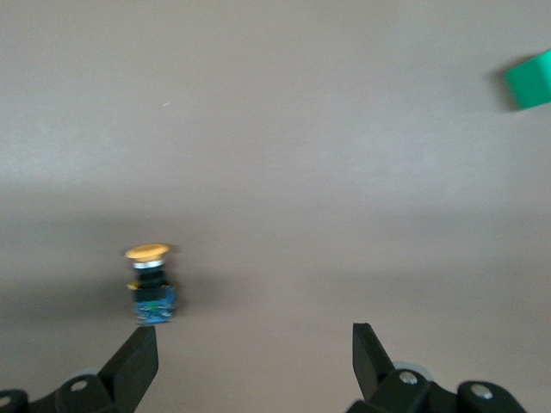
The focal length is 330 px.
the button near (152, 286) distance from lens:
34.0 cm
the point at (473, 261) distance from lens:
39.3 cm
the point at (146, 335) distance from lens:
13.7 cm
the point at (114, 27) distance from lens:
34.3 cm
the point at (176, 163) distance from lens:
35.8 cm
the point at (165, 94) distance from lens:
35.2 cm
